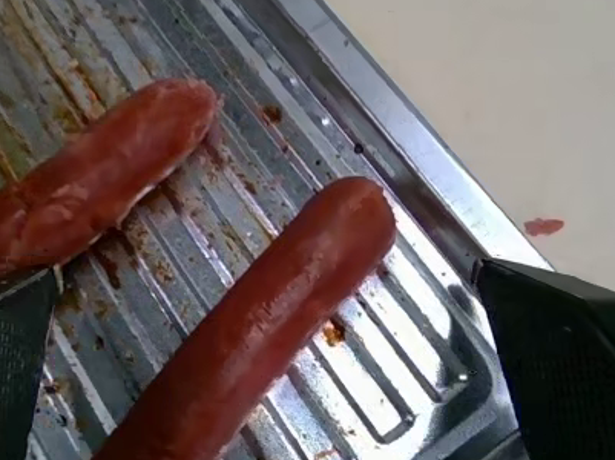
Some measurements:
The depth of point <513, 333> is 3.8 inches.
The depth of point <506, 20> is 6.1 inches.
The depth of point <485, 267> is 4.3 inches.
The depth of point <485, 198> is 4.9 inches.
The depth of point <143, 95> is 4.6 inches.
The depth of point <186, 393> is 3.6 inches.
